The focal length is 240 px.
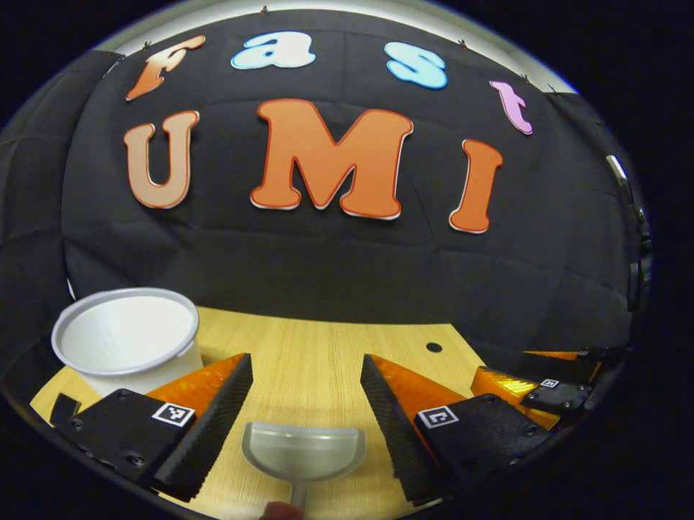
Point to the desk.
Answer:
[305,347]

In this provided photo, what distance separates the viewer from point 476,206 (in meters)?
0.475

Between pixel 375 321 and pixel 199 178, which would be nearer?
pixel 199 178

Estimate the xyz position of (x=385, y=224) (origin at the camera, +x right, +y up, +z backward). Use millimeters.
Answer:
(83, 85, -478)

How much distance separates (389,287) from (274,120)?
1.526 feet

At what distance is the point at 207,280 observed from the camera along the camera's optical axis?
0.460 meters

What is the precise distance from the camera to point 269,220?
0.448m

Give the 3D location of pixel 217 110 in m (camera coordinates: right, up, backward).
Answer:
(-0.241, 0.352, -0.320)

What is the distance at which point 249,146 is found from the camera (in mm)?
370

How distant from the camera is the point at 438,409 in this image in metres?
0.069

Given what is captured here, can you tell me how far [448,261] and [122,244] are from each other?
0.852 metres

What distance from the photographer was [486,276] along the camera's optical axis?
0.550 meters

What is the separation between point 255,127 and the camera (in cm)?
35.1

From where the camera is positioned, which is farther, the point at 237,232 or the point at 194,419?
the point at 237,232

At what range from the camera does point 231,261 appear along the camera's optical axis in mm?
460

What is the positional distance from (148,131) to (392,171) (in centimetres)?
56.4

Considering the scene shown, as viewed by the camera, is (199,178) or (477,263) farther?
(477,263)

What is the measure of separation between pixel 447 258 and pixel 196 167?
608mm
